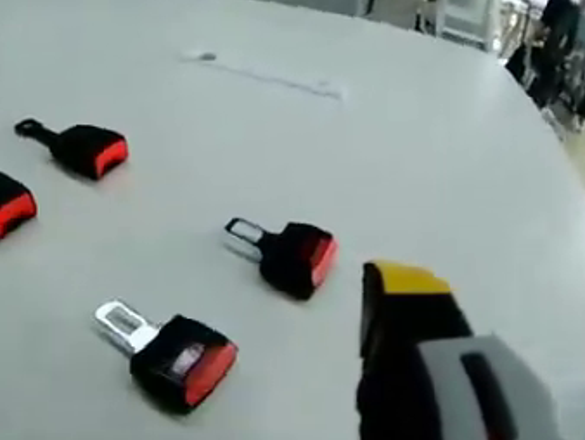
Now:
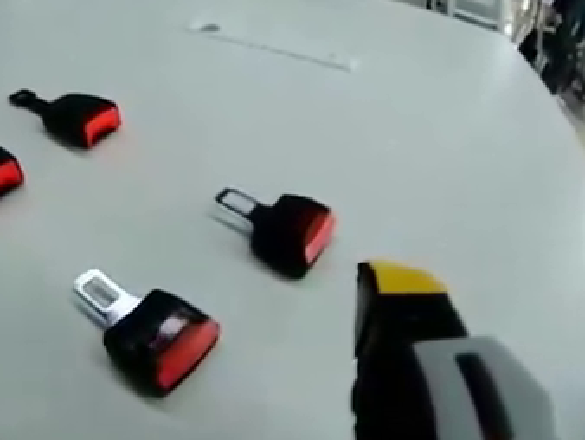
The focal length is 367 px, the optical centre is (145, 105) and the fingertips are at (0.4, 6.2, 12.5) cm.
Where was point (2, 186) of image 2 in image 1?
[16, 218]
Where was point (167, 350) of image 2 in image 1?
[190, 372]
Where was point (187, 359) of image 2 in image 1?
[209, 379]
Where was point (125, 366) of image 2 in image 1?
[150, 388]
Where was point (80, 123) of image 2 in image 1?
[89, 155]
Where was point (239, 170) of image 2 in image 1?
[244, 199]
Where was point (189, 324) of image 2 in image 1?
[210, 347]
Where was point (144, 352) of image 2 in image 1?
[169, 375]
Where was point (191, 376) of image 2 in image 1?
[212, 395]
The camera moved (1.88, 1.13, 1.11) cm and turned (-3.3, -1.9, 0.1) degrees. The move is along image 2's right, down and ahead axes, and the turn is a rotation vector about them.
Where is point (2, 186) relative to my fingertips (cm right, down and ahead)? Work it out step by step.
Same point in image 1: (16, 218)
Lens distortion: large, but it mostly cancels out here
With the camera's turn undone = (16, 218) rotated by (3.3, 1.9, -0.1) degrees = (32, 194)
Disparity in x = 32 − 2 = 30 px
Pixels from centre = 32 − 145 = -113 px
Depth = (focal length × move right − pixels from centre × move ahead) ÷ disparity = (367 × 1.88 − (-113) × 1.11) ÷ 30 = (689.96 − (-125.43)) ÷ 30 = 815.39 ÷ 30 = 27.2 cm
Right of the camera ≈ -11.4 cm
Down from the camera ≈ 6.4 cm
From the fingertips = (right, down, depth) − fingertips = (-11.4, 6.4, 27.2) − (0.4, 6.2, 12.5) = (-11.8, 0.2, 14.7) cm
If I closed now, would that point be between the fingertips? no
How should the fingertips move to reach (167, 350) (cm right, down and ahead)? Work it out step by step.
Same point in image 1: (190, 372)
Lens distortion: too large to triangulate
Estimated depth ≈ 15.0 cm
Right of the camera ≈ 1.0 cm
Down from the camera ≈ 11.9 cm
From the fingertips = (right, down, depth) − fingertips = (1.0, 11.9, 15.0) − (0.4, 6.2, 12.5) = (0.6, 5.7, 2.5) cm
If I closed now, would that point be between the fingertips? no
